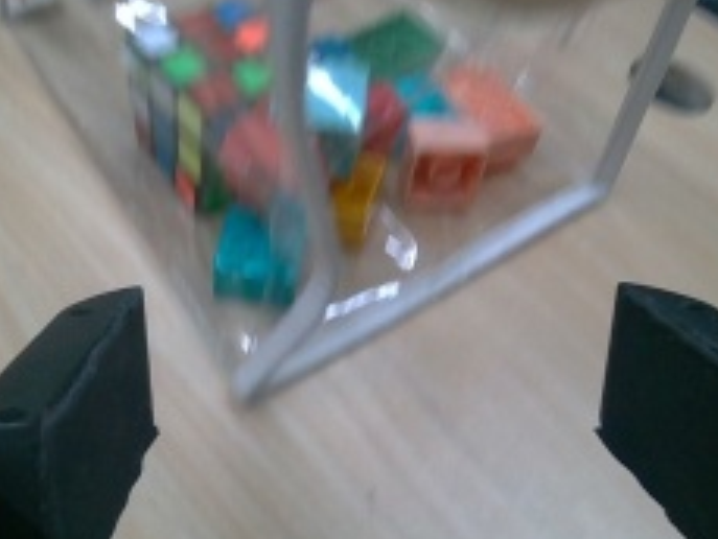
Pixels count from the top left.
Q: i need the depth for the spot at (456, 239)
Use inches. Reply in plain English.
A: From the viewpoint of this photo, the spot at (456, 239) is 11.7 in away.
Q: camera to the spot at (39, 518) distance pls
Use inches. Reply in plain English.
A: From where the picture was taken, the spot at (39, 518) is about 2.4 in away.
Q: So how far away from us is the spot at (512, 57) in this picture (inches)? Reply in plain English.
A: Looking through the camera, the spot at (512, 57) is about 15.2 in away.
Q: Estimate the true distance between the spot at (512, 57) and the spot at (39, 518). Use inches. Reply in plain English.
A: The vector from the spot at (512, 57) to the spot at (39, 518) has a length of 14.6 in.
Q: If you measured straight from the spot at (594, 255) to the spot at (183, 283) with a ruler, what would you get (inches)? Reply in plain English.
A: The direct distance between the spot at (594, 255) and the spot at (183, 283) works out to 7.0 in.
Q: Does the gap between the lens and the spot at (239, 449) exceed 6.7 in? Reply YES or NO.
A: YES
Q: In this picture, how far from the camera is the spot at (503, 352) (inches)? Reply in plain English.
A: The spot at (503, 352) is at a depth of 10.6 in.
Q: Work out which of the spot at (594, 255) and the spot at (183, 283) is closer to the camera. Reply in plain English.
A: Between the spot at (594, 255) and the spot at (183, 283), the one closer to the camera is the spot at (183, 283).
